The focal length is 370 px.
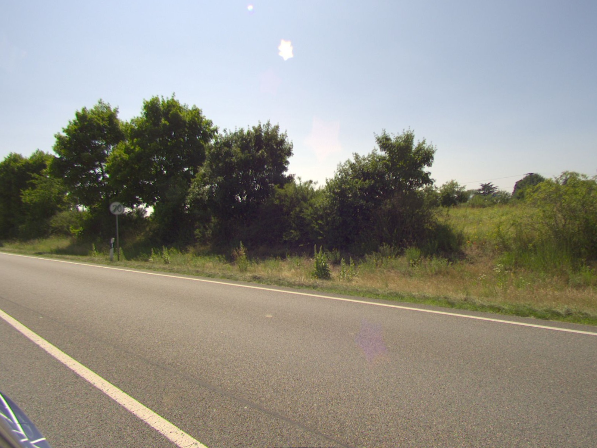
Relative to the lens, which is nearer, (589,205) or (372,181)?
(589,205)

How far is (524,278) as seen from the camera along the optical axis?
8.60 metres

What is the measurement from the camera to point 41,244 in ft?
106

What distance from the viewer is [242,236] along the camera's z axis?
720 inches

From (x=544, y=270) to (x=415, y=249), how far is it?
3826mm

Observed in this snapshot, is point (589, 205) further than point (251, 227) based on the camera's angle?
No

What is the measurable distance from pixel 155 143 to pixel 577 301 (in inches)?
904

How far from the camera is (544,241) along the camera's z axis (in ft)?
32.6

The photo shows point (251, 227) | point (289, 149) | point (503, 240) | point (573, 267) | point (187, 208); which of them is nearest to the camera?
point (573, 267)

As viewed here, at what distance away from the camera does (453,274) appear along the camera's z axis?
33.8ft

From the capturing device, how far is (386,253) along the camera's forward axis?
1256cm

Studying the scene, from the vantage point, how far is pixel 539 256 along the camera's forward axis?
9.46 m

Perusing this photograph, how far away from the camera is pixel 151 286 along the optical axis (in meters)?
9.66

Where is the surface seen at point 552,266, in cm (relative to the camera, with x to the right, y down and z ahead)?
(628, 102, 914)

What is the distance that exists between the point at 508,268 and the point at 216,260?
10875 mm

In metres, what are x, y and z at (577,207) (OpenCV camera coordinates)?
(7.37, -0.43, 9.76)

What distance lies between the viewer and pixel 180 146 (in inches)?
949

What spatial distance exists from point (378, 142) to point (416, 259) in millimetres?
5032

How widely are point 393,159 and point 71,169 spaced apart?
24.2m

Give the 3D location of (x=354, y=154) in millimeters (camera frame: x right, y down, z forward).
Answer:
(2373, -2845, 15644)

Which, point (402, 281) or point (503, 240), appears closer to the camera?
point (402, 281)

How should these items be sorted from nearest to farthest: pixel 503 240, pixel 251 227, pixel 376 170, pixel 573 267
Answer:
pixel 573 267 < pixel 503 240 < pixel 376 170 < pixel 251 227

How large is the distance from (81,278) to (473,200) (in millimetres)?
67354
